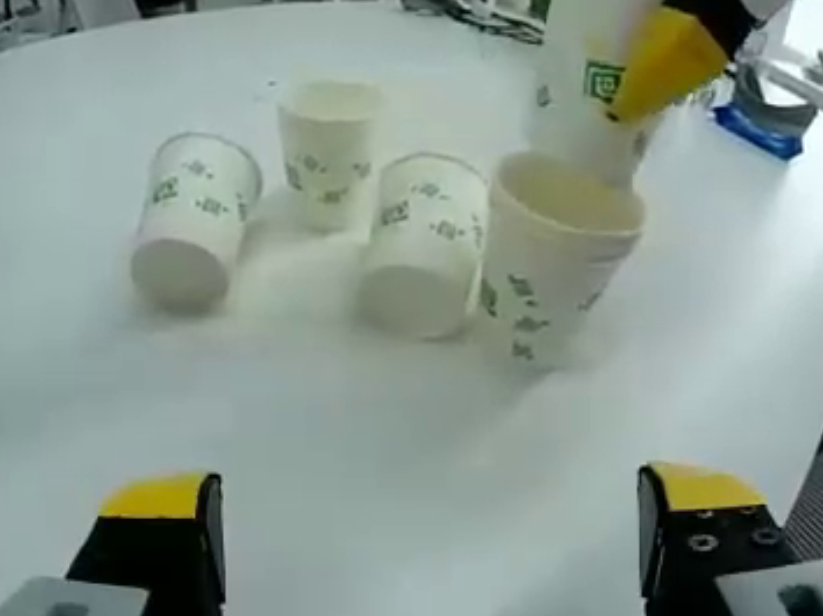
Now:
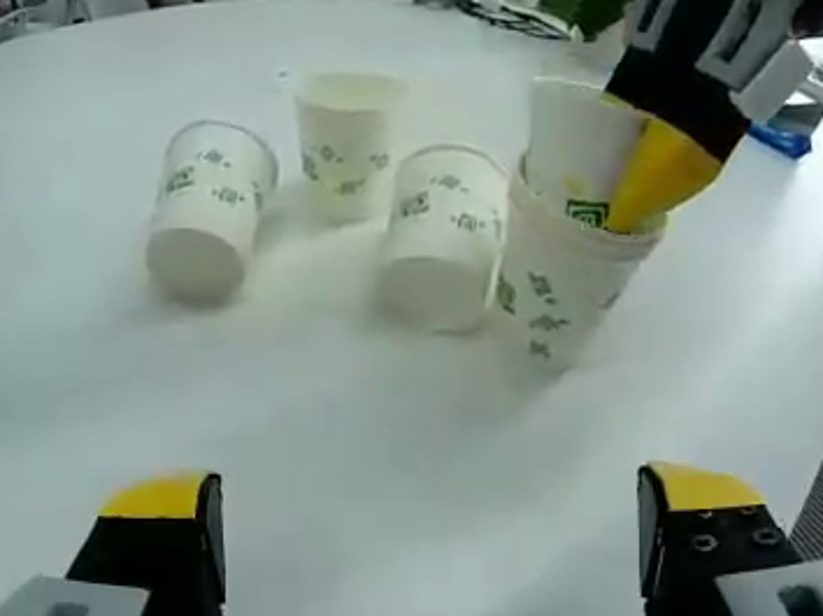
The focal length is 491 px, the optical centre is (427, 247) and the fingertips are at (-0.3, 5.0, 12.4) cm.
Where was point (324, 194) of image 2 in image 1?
[307, 203]
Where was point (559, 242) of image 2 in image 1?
[539, 244]
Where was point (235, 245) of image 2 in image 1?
[219, 255]
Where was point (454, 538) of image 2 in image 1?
[440, 539]
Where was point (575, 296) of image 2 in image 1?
[555, 297]
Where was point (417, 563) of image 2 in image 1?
[403, 565]
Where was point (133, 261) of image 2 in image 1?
[119, 272]
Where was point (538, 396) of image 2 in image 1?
[523, 399]
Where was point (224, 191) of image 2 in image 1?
[207, 202]
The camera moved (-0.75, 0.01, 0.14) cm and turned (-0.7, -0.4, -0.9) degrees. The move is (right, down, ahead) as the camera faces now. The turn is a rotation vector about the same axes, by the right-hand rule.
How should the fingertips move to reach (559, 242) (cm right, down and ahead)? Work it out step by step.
In image 1: (539, 244)
Lens distortion: too large to triangulate
Estimated depth ≈ 19.5 cm
Right of the camera ≈ 5.4 cm
Down from the camera ≈ -0.2 cm
Offset = (right, down, depth) − fingertips = (5.4, -0.2, 19.5) − (-0.3, 5.0, 12.4) = (5.7, -5.2, 7.1) cm
Would closing now pinch that exact spot? no
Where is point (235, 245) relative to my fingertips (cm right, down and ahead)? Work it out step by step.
In image 1: (219, 255)
Lens distortion: too large to triangulate
Estimated depth ≈ 22.4 cm
Right of the camera ≈ -9.2 cm
Down from the camera ≈ -0.1 cm
Offset = (right, down, depth) − fingertips = (-9.2, -0.1, 22.4) − (-0.3, 5.0, 12.4) = (-8.9, -5.1, 10.0) cm
Would closing now pinch that exact spot? no
